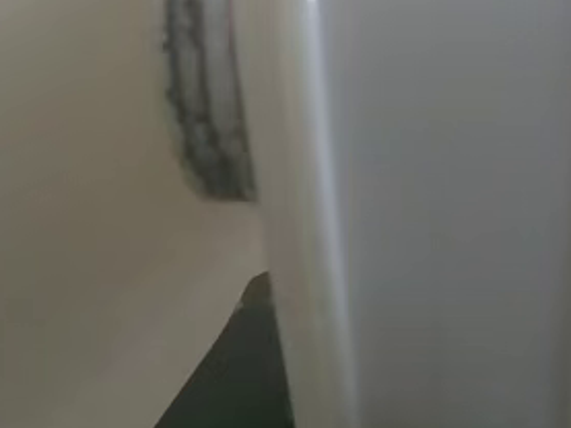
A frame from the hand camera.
Report the depth value at the spot at pixel (180, 11). (Unit: millimetres) Leave out the unit. -> 62
What's the range from the camera to the spot at pixel (182, 134)? (Unit: millimetres) Leave out the unit. -> 63
From this vantage point, how far off is the spot at pixel (293, 410)? (Unit: millimetres) Leave out the unit. -> 65
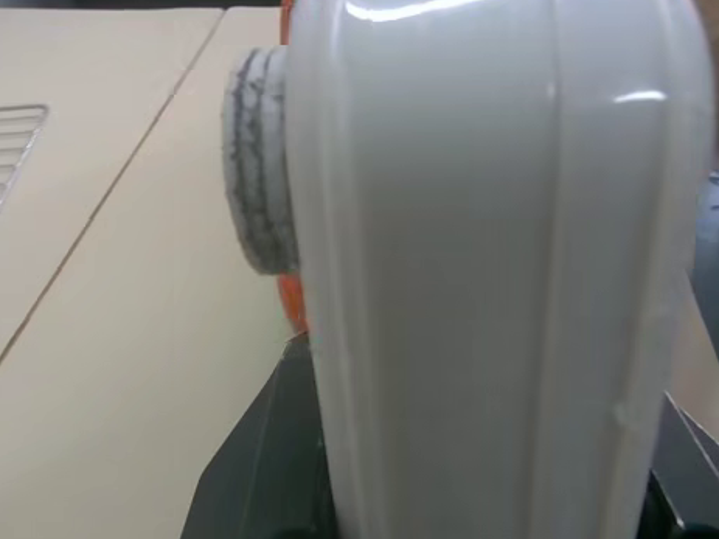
Report the depth value at the spot at pixel (95, 229). (Unit: millimetres) Leave out the unit. -> 444
What's the range from the camera to the spot at pixel (270, 207)? (Unit: millimetres) Leave out the unit. -> 62
From this vantage point, how far off is the spot at pixel (326, 519)? (Unit: millimetres) Leave out the unit. -> 57
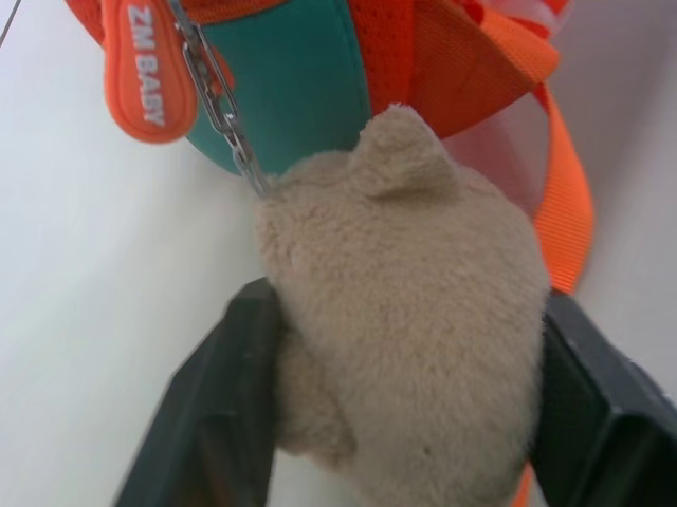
Report the depth value at the spot at pixel (383, 263). (Unit: millimetres) Leave out the unit. -> 72
What's the range from the camera to the spot at pixel (355, 49)? (Unit: millimetres) Leave out the unit. -> 103
From this vantage point, how far off is the spot at pixel (287, 370)? (Unit: millimetres) Leave out the unit. -> 74
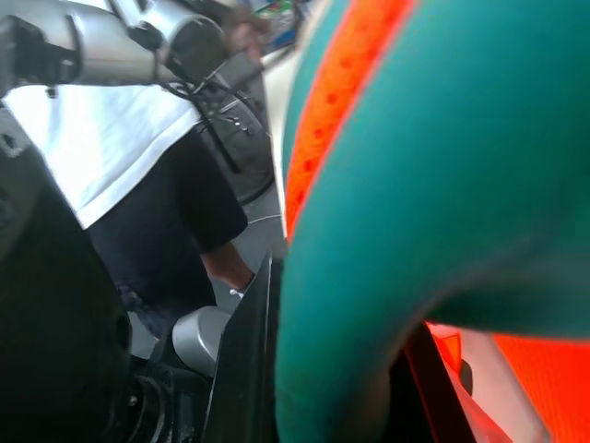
Report the depth value at the spot at pixel (544, 251). (Unit: millimetres) Leave out the unit. -> 58
What's the range from the camera to the spot at pixel (115, 167)? (Unit: millimetres) Leave out the unit. -> 600
From this vantage point, how far off is the spot at pixel (488, 35)? (Unit: millimetres) Leave out the unit. -> 44
